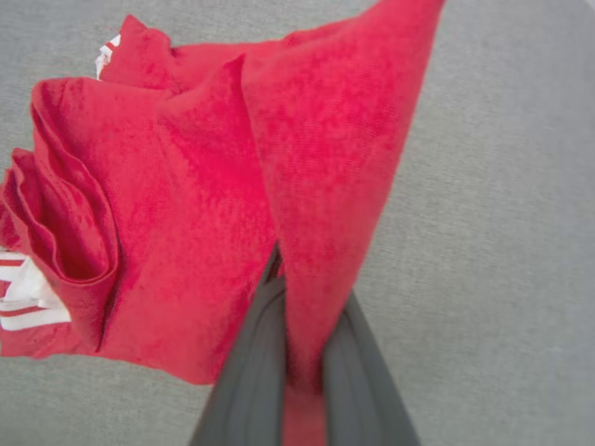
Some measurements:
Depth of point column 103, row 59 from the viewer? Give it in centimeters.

18.4

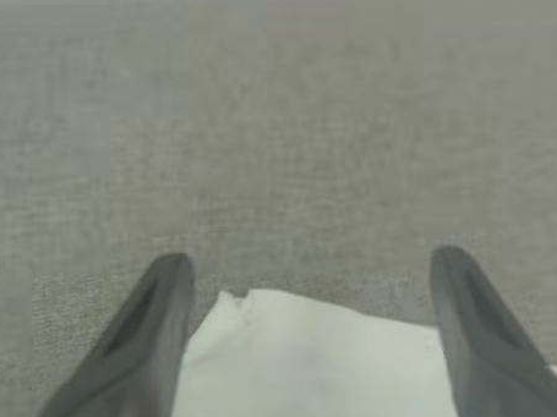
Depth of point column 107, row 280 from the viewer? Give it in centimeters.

18.9

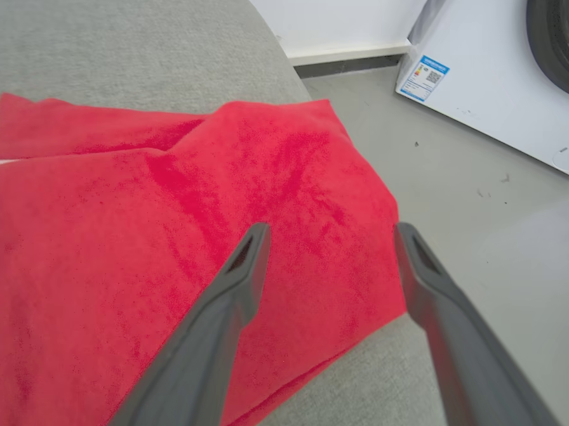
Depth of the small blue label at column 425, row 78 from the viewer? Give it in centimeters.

80.7

